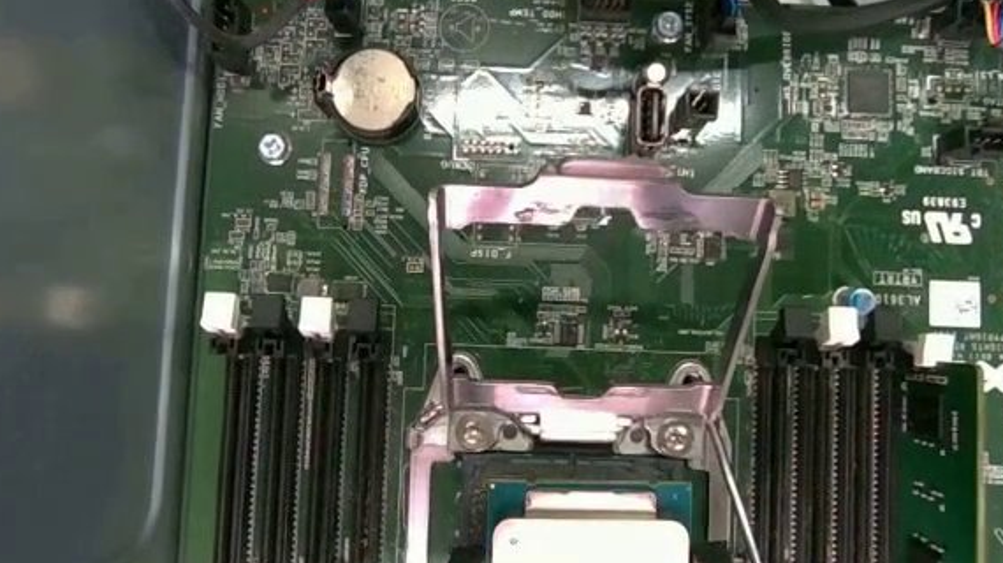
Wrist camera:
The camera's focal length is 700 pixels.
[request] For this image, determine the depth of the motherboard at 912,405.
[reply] Approx. 0.159 m.
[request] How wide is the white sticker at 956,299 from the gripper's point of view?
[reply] Approx. 0.013 m.
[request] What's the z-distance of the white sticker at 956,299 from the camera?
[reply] Approx. 0.173 m.
